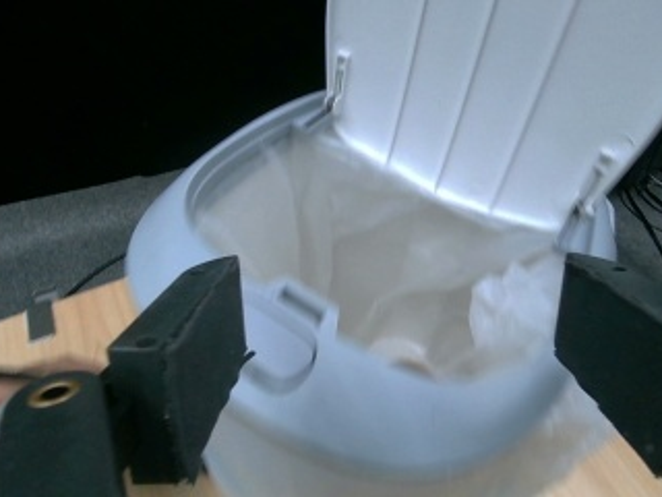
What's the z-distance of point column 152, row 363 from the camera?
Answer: Approximately 6.6 centimeters.
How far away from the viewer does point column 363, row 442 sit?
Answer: Depth: 13.0 centimeters.
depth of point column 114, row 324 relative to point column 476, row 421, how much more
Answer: 30.7 centimeters farther.
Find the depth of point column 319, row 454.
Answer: Depth: 13.1 centimeters.
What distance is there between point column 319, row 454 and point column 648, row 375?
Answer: Around 9.1 centimeters, point to point.
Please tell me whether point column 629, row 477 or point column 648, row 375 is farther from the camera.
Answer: Looks like point column 629, row 477.
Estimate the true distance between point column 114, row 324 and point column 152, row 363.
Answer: Approximately 41.9 centimeters.
